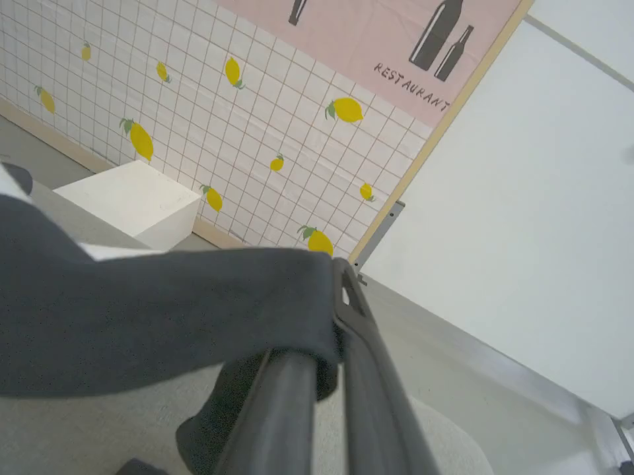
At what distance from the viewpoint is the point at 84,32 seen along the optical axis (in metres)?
0.82

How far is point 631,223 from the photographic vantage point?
840 mm

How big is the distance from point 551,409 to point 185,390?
4.521 feet

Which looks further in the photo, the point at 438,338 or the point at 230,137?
the point at 438,338

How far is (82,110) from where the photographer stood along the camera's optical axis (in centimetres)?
94.0

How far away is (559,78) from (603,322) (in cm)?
74.7

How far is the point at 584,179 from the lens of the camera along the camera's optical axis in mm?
825

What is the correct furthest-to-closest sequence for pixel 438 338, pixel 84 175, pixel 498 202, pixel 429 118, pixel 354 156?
pixel 438 338 → pixel 84 175 → pixel 498 202 → pixel 354 156 → pixel 429 118

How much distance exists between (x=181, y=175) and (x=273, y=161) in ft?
0.98

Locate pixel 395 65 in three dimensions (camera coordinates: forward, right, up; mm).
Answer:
(663, 162, 353)

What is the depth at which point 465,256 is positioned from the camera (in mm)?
1010

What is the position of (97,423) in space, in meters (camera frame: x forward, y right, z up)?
(0.266, -0.184, -0.156)

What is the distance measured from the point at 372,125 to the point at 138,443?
68.5 centimetres

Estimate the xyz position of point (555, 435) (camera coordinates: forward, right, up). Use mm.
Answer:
(1069, 801, -667)

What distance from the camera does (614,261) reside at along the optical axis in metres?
0.89

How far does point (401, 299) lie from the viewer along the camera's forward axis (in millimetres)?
1152

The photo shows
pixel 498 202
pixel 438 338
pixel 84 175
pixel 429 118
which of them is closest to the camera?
pixel 429 118

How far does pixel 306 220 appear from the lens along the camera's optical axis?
2.928 feet

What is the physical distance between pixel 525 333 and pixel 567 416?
42.0 centimetres

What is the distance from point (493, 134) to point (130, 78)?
0.96 m

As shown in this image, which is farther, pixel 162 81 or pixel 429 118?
pixel 162 81

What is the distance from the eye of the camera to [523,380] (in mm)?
1219

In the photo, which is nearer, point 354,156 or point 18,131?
point 354,156
